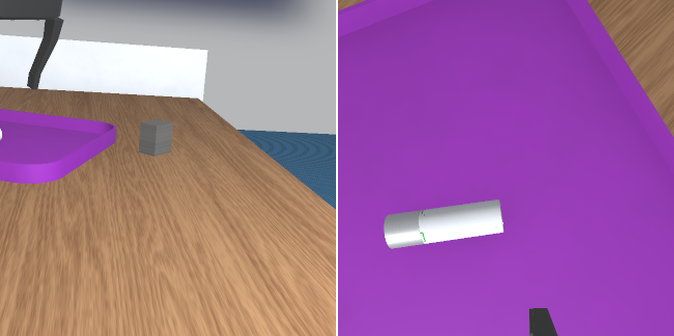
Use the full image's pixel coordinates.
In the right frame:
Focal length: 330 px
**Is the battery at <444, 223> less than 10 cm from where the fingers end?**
yes

